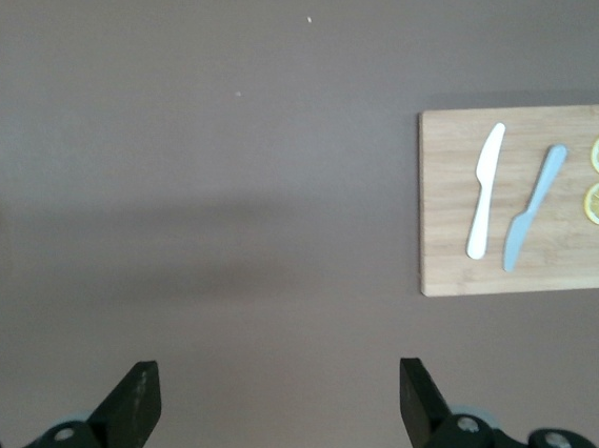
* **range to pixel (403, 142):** 20.3 inches.
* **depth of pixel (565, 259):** 20.8 inches.
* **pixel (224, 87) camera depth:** 19.9 inches.
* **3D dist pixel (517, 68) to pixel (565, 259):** 10.1 inches.
